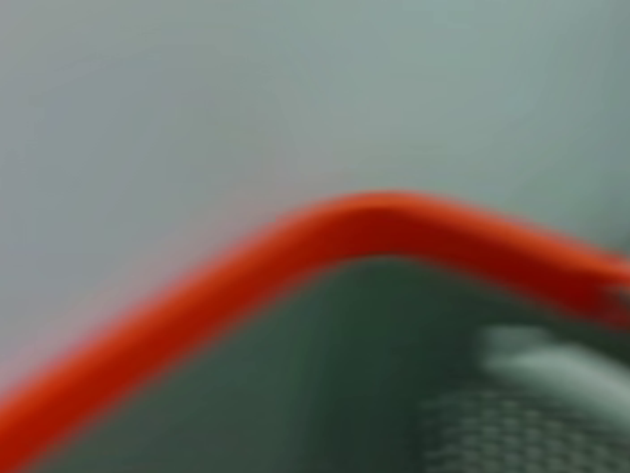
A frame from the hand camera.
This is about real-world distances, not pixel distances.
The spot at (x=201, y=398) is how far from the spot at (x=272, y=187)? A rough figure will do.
8cm.
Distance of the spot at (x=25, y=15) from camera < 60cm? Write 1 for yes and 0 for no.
1
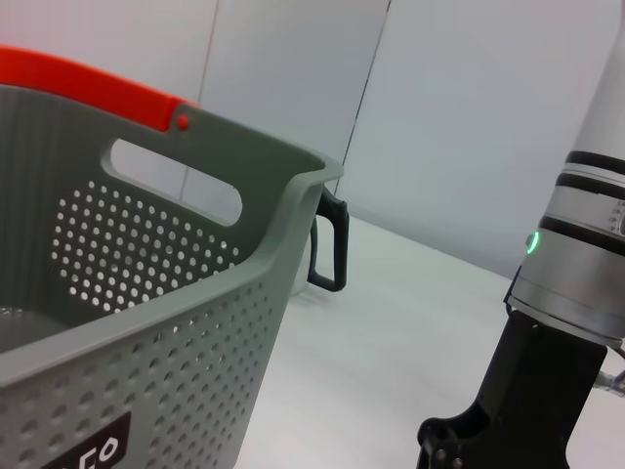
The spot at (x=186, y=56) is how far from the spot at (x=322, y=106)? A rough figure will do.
30cm.
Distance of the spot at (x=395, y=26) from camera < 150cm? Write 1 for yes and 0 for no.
1
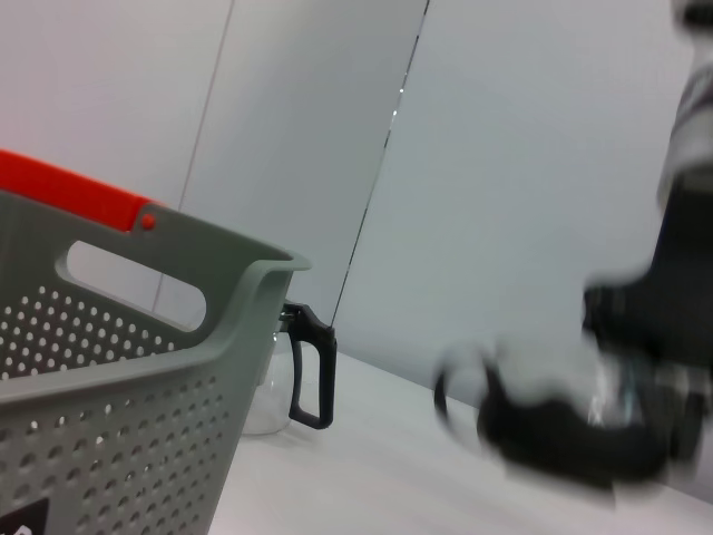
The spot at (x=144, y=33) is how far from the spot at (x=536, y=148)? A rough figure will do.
53cm.
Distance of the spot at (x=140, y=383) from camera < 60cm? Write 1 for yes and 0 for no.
1
